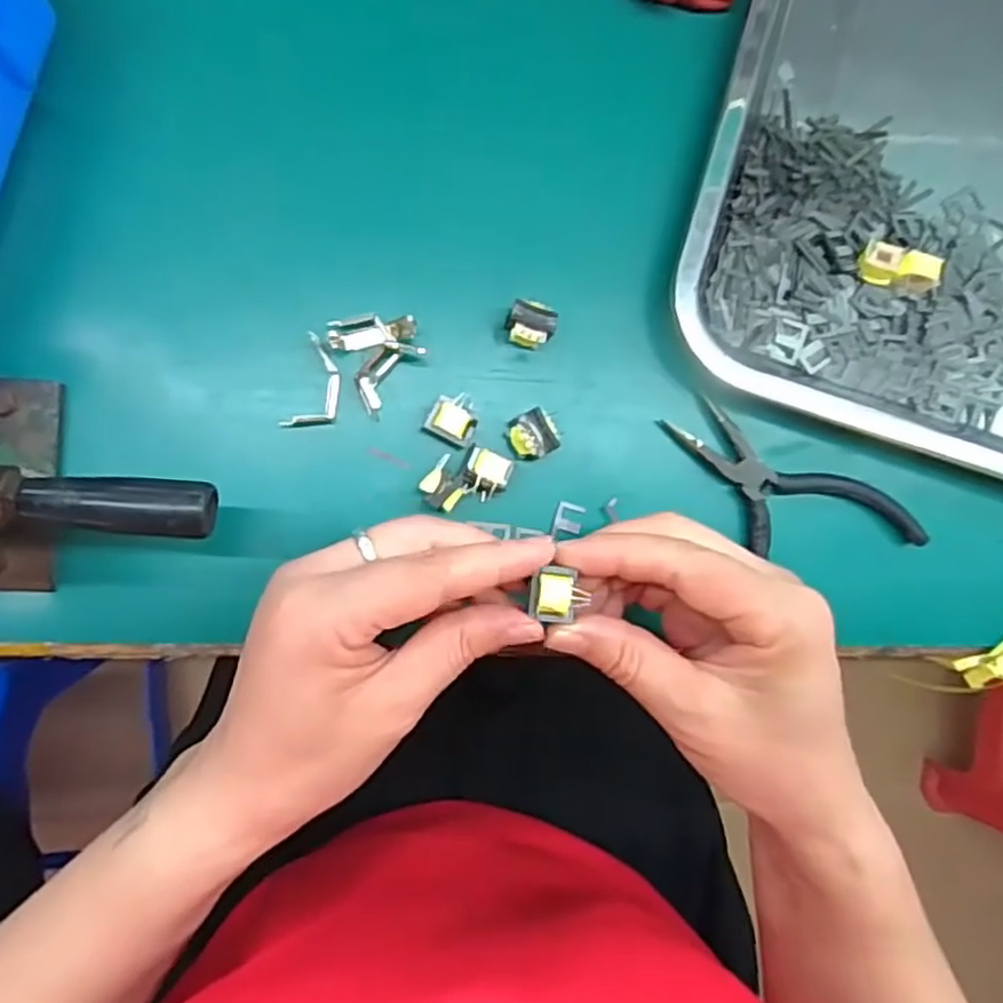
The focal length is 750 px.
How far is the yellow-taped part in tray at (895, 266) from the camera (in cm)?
33.2
